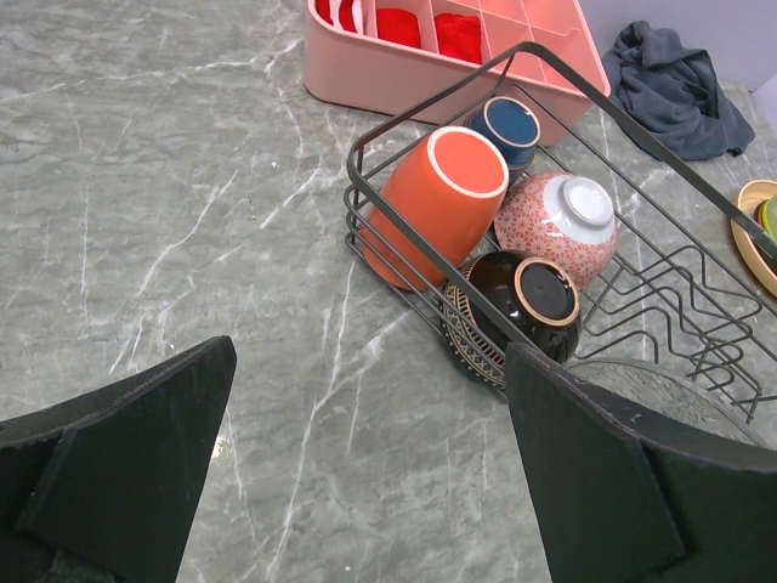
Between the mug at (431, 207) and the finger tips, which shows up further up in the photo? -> The mug at (431, 207) is further up in the photo.
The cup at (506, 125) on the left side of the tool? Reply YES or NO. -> NO
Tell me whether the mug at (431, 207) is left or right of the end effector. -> Right.
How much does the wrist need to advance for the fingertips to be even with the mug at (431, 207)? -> 15.0cm from the fingertips.
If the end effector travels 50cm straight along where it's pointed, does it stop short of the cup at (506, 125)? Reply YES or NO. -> NO
